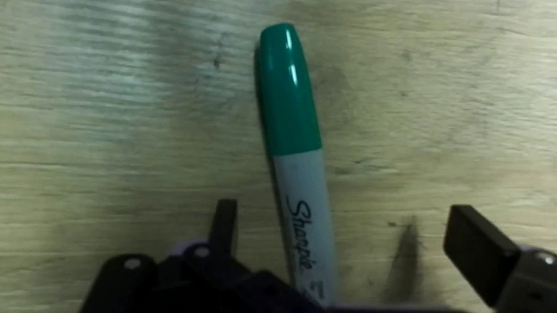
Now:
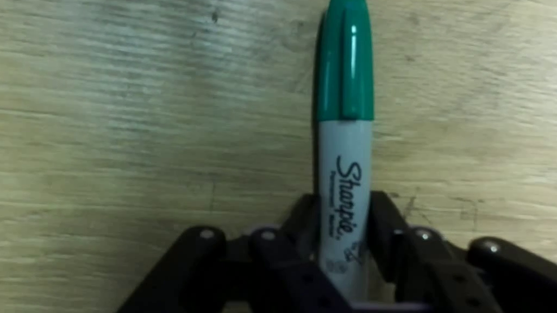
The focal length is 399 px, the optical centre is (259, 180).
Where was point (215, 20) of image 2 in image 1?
[217, 66]
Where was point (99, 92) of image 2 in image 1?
[107, 141]
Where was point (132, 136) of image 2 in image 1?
[140, 182]
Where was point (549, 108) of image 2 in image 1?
[534, 135]
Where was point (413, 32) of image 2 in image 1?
[406, 68]
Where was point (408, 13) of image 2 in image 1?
[401, 50]
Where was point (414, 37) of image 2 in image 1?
[407, 73]
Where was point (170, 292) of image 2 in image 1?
on the gripper
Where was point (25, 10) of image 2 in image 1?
[31, 65]
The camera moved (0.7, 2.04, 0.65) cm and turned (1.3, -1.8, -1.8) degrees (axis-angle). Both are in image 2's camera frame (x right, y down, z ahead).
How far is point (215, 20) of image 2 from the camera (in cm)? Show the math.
Same point in image 1: (217, 66)
Lens distortion: small
Without the rotation = (217, 66) rotated by (-1.3, 1.8, 1.8) degrees = (233, 75)
Disparity in y = 75 - 20 = 55 px
Pixels from centre = 75 - 180 = -105 px
Depth = (focal length · move down - pixels from centre · move ahead) / disparity = (399 · 2.04 - (-105) · 0.65) / 55 = (813.96 - (-68.25)) / 55 = 882.21 / 55 = 16.0 cm
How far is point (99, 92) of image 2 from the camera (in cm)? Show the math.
Same point in image 1: (107, 141)
Lens distortion: small
Without the rotation = (107, 141) rotated by (-1.3, 1.8, 1.8) degrees = (123, 146)
Disparity in y = 146 - 92 = 54 px
Pixels from centre = 146 - 180 = -34 px
Depth = (focal length · move down - pixels from centre · move ahead) / disparity = (399 · 2.04 - (-34) · 0.65) / 54 = (813.96 - (-22.1)) / 54 = 836.06 / 54 = 15.5 cm
